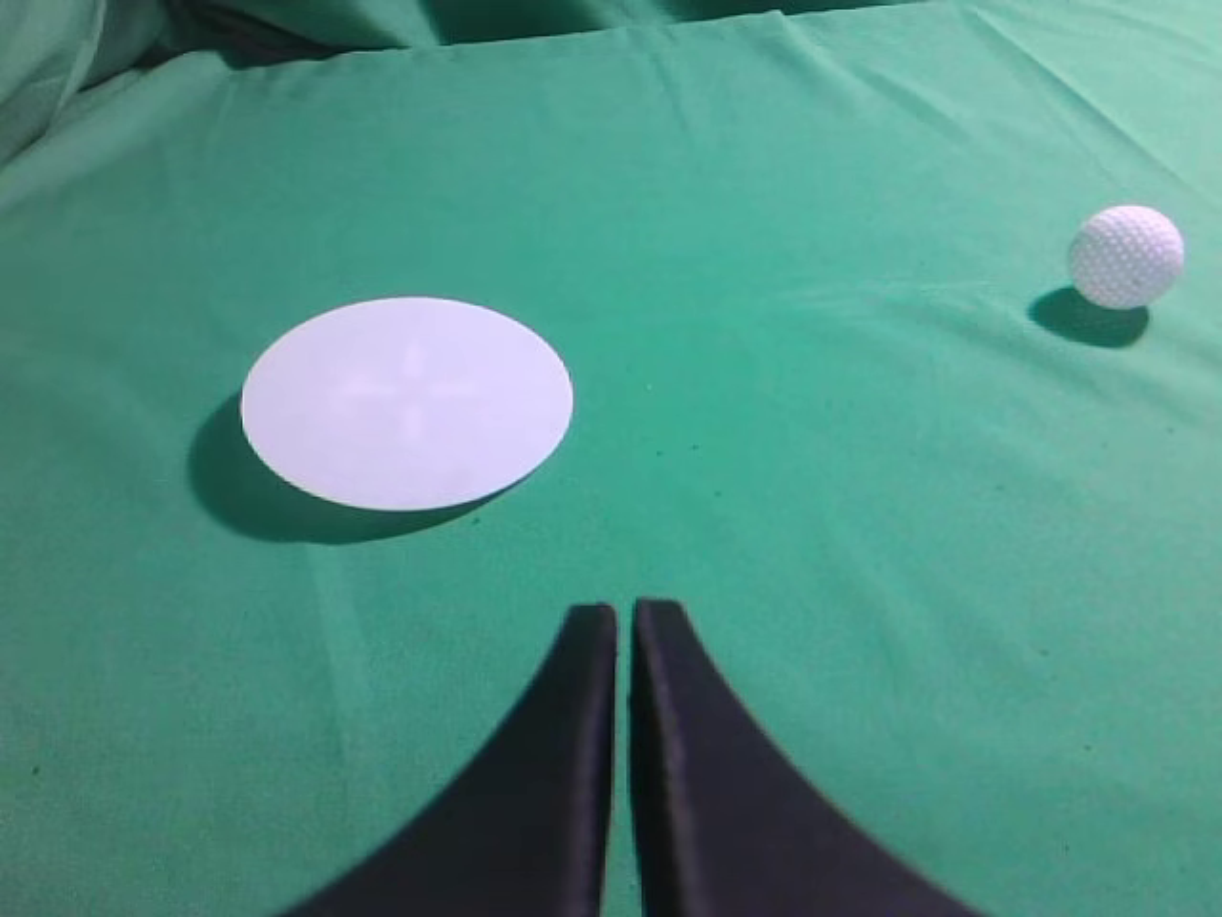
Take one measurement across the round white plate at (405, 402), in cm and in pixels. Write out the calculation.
Actual size ≈ 11.9 cm
Edge pixels: (241, 404), (573, 404)
Apparent size = 573 − 241 = 332 px
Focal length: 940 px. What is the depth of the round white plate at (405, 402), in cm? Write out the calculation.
Distance = focal length × actual size ÷ apparent size = 940 × 11.9 ÷ 332 = 33.7 cm
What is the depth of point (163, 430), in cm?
34.6
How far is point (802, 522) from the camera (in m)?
0.301
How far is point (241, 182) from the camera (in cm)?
50.2
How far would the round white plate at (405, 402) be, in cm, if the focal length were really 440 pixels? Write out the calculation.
Distance = focal length × actual size ÷ apparent size = 440 × 11.9 ÷ 332 = 15.8 cm
